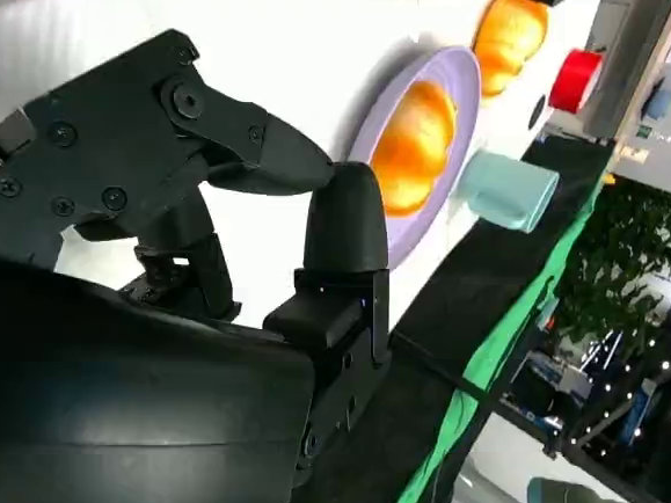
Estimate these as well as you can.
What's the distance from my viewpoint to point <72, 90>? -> The depth is 2.5 inches.
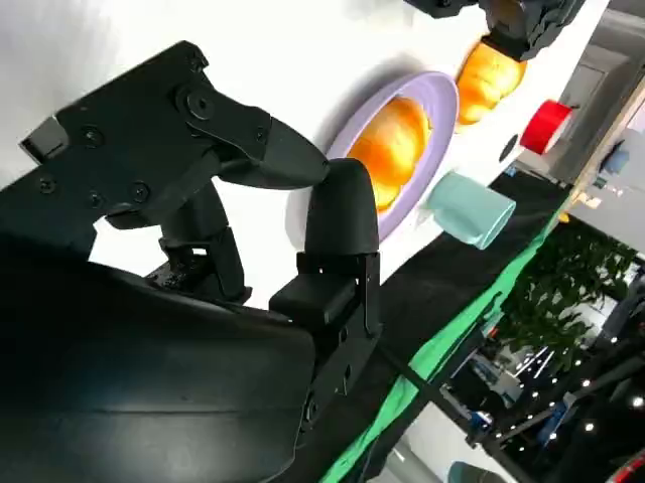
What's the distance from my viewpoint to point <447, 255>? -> The depth is 40.2 inches.
